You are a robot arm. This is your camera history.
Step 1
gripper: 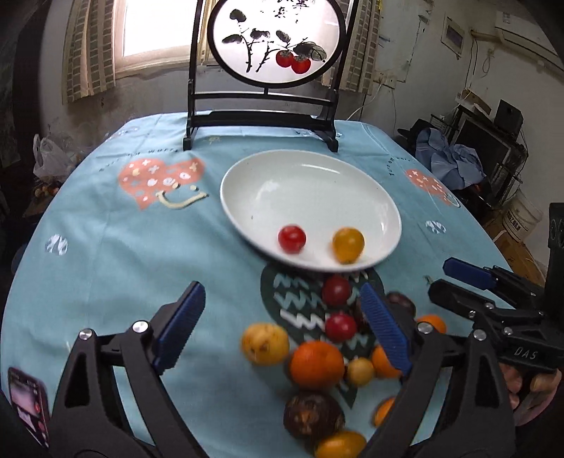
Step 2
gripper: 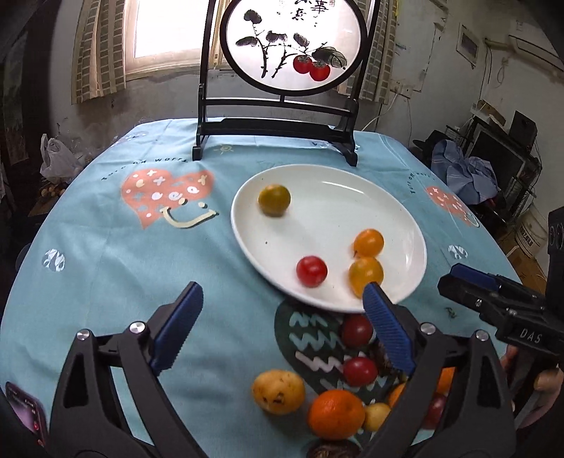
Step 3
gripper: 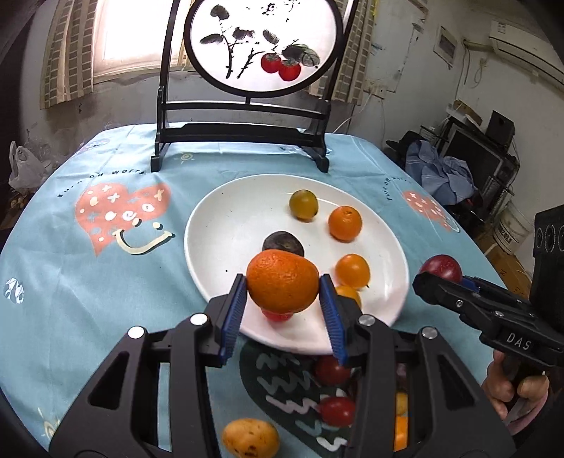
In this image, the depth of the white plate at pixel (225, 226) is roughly 0.25 m.
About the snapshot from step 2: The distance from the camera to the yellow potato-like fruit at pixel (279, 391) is 0.11 m.
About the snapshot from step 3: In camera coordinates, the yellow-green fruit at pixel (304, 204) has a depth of 0.28 m.
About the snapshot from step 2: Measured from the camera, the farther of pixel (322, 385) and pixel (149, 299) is pixel (149, 299).
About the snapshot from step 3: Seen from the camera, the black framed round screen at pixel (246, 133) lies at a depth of 0.42 m.
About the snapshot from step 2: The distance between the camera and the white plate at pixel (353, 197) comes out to 0.34 m.
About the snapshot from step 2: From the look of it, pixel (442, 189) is 0.44 m from the camera.
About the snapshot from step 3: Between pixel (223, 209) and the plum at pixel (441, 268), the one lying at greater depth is pixel (223, 209).
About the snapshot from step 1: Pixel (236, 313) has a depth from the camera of 0.19 m.
